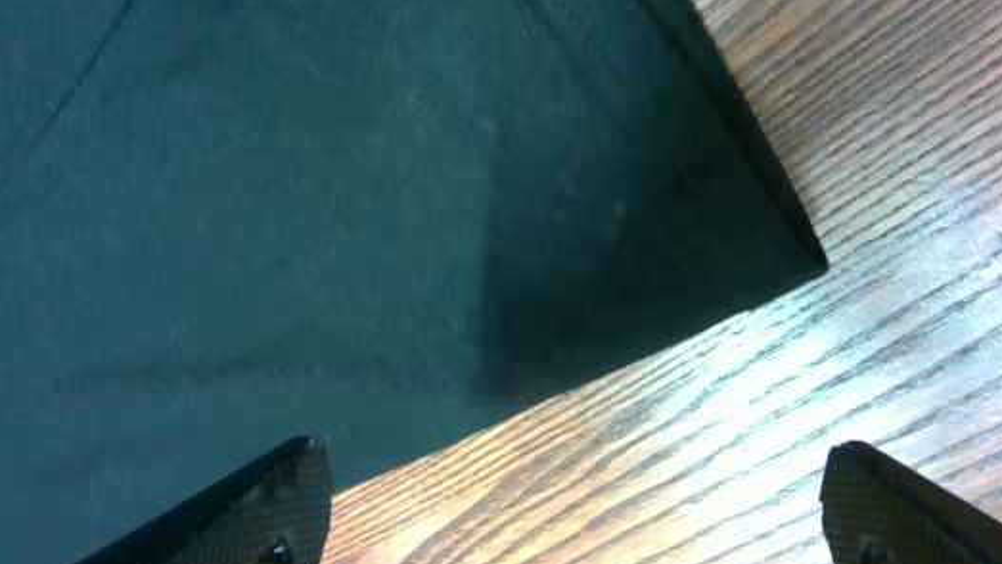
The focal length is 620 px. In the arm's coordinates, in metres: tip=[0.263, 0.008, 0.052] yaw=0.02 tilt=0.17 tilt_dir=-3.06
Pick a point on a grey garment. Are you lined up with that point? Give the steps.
Grey garment: pixel (395, 190)
Going straight down, the gripper lands at: (619, 282)
Error right in the image ≈ -0.056 m
Error up in the image ≈ 0.019 m
Image right, in the arm's axes = (cos(yaw), sin(yaw)) = (cos(0.02), sin(0.02)) = (1.000, 0.020)
Image up, in the arm's axes = (-sin(yaw), cos(yaw)) = (-0.020, 1.000)
Move = error right * image right + error up * image up = -0.056 * (1.000, 0.020) + 0.019 * (-0.020, 1.000) = (-0.056, 0.018) m
New position = tip + move = (0.263, 0.008) + (-0.056, 0.018) = (0.207, 0.026) m
Distance to move = sqrt((-0.056)^2 + 0.018^2) = 0.059 m
Lined up (within 0.02 m)? 0.059 >= 0.02, so no
